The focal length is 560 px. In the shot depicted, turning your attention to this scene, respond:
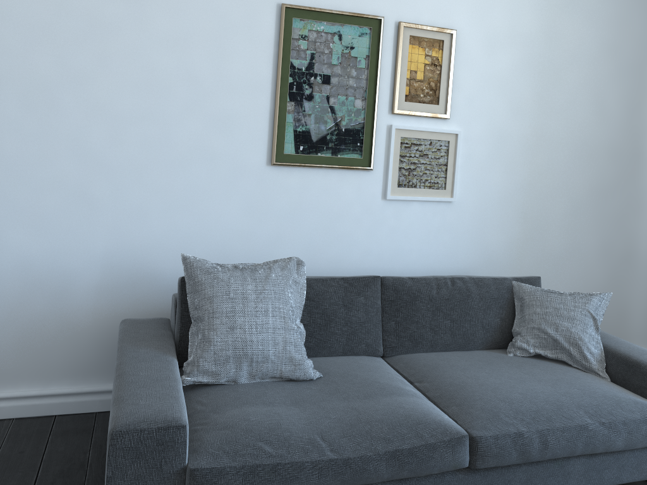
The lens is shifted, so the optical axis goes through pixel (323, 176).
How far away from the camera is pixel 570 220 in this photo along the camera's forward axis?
3.45 meters

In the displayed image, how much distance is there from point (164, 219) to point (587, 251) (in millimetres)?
2587

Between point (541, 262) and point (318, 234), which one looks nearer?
point (318, 234)

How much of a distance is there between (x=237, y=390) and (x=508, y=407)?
1.02 metres

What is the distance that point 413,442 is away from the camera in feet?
6.12

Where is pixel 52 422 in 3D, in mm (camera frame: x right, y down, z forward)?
(-1222, 1111, 2505)

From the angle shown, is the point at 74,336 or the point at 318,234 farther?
the point at 318,234

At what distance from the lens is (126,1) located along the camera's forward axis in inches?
101

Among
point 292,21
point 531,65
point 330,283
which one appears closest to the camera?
point 330,283

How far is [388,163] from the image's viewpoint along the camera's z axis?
119 inches

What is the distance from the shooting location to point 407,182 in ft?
10.1

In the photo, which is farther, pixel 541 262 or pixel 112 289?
pixel 541 262

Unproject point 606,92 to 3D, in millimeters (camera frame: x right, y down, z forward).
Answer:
(1773, -524, 3481)

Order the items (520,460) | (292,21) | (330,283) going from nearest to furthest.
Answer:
1. (520,460)
2. (330,283)
3. (292,21)

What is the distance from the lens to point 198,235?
2744 millimetres

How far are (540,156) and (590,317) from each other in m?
1.07

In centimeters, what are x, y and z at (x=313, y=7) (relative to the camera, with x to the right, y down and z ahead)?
(-5, -86, 284)

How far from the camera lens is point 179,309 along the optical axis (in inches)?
93.5

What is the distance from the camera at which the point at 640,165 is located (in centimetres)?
361

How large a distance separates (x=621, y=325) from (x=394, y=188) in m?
1.90

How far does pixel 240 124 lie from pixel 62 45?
87 cm

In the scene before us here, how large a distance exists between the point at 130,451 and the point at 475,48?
2.61m

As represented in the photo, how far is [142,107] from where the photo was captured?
2.62 m
